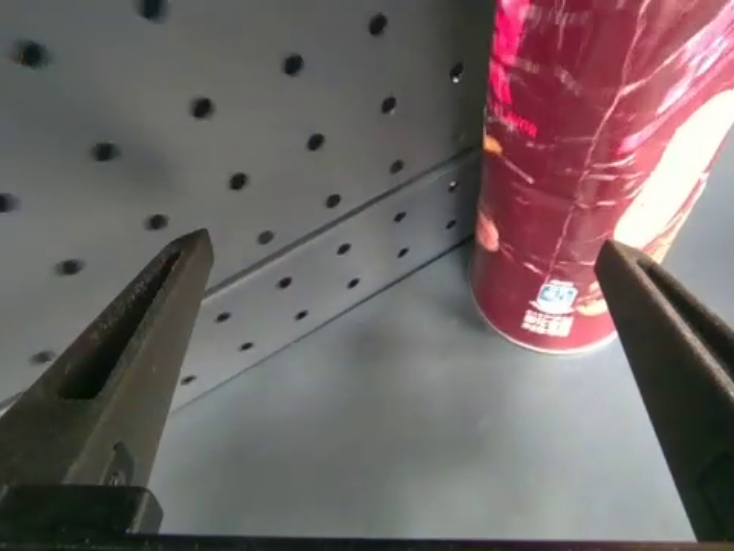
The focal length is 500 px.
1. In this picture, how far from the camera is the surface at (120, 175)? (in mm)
Depth: 121 millimeters.
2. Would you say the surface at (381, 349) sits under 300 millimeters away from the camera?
yes
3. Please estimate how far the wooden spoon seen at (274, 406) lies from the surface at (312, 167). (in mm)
I can't see the wooden spoon here.
